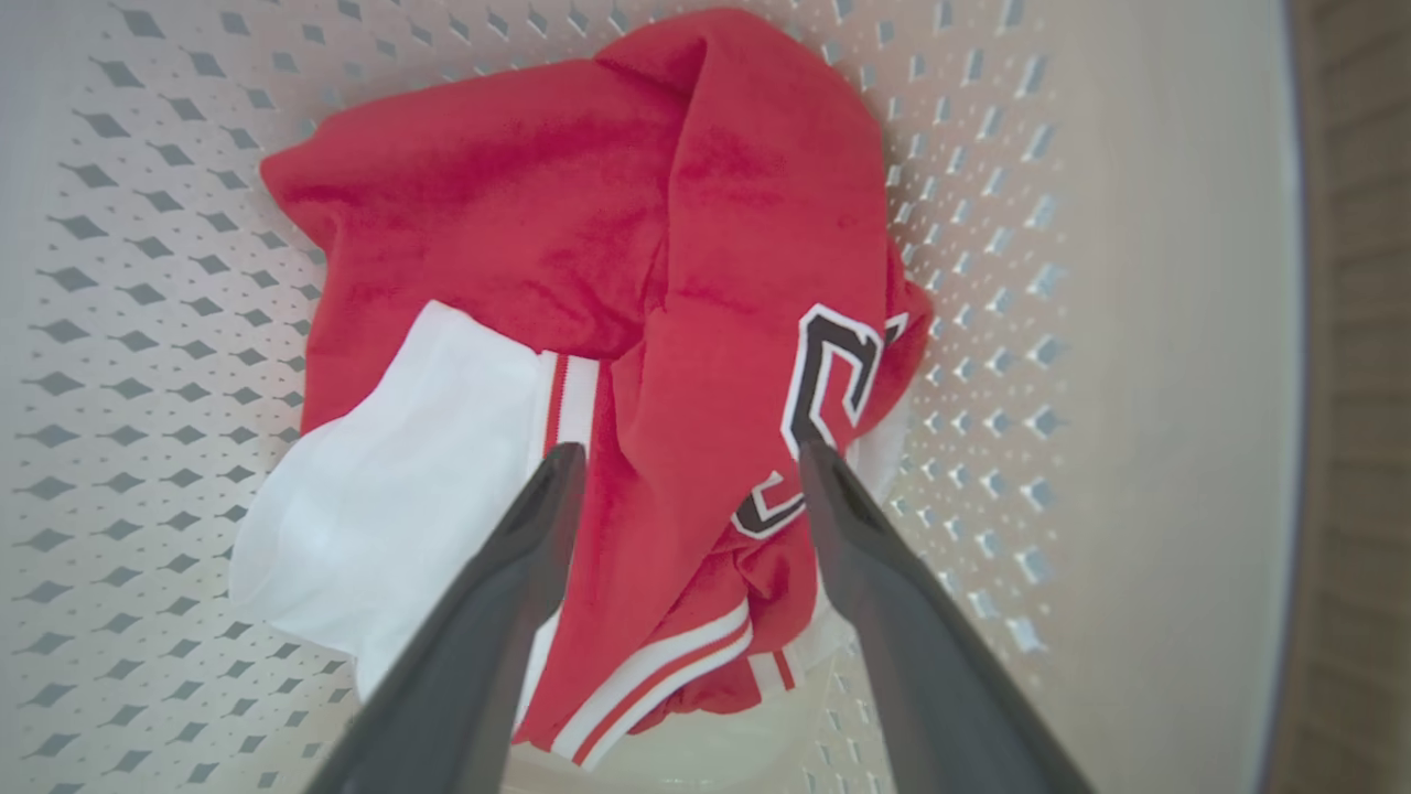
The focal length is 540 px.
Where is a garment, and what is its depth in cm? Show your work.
Location: (624, 200)
Edge pixels: (532, 69), (702, 675)
Size in pixels = √((702 - 532)² + (675 - 69)²) = 629 px
Real size ≈ 18.5 cm
Distance from the camera = focal length · real size / size in pixels = 540 · 18.5 / 629 = 15.9 cm
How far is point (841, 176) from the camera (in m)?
0.143
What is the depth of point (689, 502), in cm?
14.3
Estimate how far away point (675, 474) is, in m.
0.142
